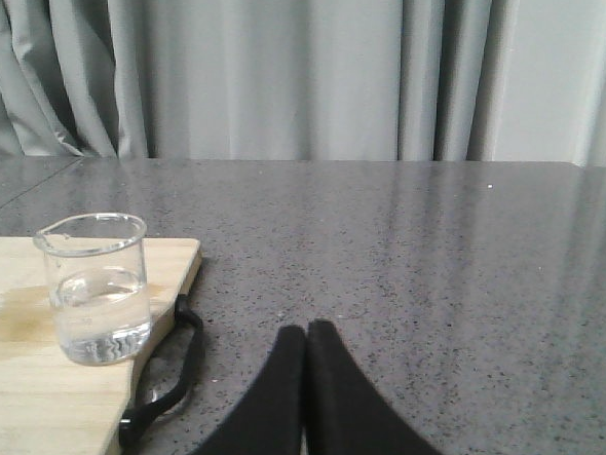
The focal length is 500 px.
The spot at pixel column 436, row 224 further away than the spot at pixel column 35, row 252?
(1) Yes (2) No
(1) Yes
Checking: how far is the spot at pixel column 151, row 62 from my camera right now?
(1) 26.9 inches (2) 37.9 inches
(1) 26.9 inches
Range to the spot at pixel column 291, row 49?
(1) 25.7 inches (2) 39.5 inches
(1) 25.7 inches
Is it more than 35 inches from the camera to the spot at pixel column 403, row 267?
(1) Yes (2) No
(2) No
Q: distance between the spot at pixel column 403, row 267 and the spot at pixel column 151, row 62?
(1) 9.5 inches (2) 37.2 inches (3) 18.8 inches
(3) 18.8 inches
